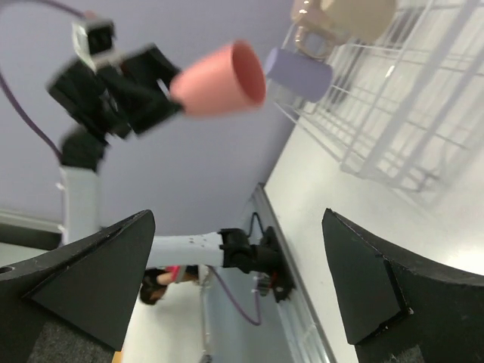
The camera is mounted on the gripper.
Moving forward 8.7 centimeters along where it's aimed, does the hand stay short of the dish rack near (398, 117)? Yep
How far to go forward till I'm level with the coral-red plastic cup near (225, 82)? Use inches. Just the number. 7.7
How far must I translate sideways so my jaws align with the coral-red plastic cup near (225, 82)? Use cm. 1.9 left
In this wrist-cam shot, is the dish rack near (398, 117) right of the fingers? Yep
